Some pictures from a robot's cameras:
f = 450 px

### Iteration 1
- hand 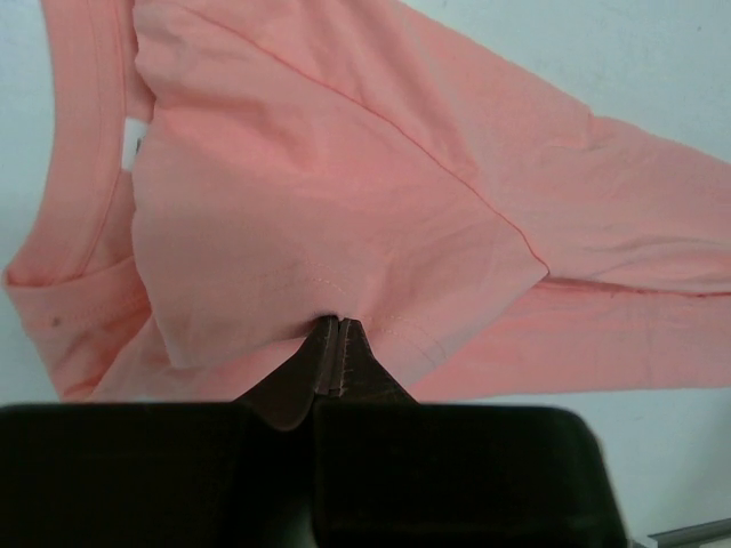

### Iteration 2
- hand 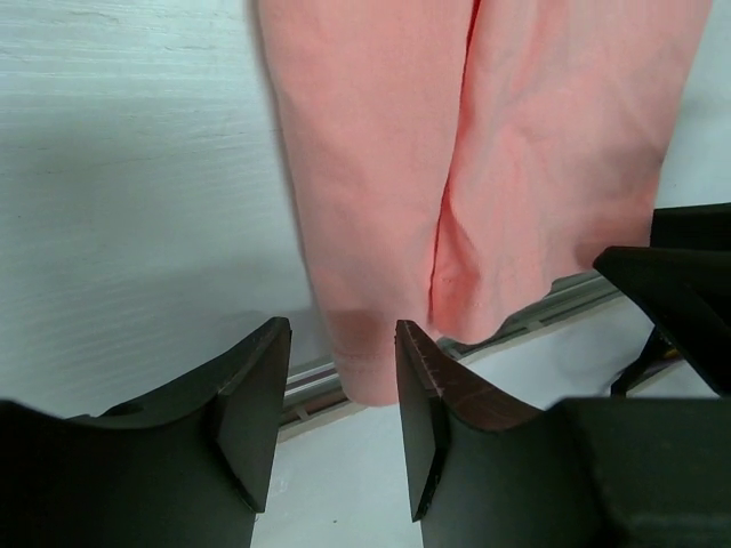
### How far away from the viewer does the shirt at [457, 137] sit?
6.2 inches

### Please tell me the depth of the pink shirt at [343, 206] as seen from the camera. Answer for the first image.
9.7 inches

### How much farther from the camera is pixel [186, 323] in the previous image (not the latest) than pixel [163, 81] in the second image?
3.9 inches

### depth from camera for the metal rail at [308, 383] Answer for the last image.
7.4 inches

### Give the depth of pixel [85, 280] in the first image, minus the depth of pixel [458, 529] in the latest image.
5.8 inches

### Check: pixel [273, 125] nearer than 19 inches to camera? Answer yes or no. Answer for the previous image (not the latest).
yes

